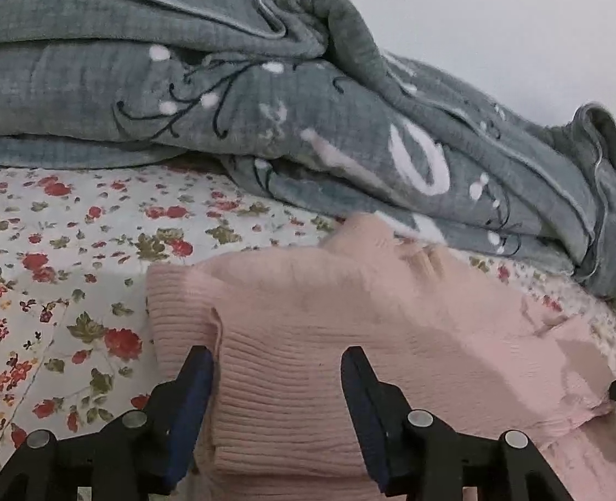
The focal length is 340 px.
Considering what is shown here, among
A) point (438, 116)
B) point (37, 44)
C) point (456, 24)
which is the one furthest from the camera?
point (456, 24)

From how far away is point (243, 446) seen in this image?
0.101m

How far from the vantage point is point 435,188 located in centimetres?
34.2

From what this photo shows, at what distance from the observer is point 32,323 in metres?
0.124

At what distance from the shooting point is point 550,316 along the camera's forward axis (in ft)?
1.097

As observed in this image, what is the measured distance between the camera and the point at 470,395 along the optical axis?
0.161 m

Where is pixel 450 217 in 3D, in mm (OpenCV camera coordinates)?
(167, -39, 369)

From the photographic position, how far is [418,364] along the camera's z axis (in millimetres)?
169

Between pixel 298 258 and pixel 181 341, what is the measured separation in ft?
0.369

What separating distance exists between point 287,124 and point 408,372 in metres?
0.216

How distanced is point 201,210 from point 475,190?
0.995 ft

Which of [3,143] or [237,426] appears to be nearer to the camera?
[237,426]

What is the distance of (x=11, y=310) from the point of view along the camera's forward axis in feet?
0.403

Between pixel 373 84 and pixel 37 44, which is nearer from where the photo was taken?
pixel 37 44

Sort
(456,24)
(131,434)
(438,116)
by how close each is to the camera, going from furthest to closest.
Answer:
(456,24) > (438,116) > (131,434)

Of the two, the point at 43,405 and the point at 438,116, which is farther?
the point at 438,116

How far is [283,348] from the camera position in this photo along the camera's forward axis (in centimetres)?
14.0

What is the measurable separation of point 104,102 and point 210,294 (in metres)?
0.203

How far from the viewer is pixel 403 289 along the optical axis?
260 millimetres

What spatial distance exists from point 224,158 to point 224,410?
28.3cm

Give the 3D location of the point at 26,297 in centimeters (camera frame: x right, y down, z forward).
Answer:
(-15.2, 2.3, 13.5)

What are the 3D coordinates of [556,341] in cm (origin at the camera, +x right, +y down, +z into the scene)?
(24.2, 8.1, 25.3)

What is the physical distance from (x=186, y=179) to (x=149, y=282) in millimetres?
191
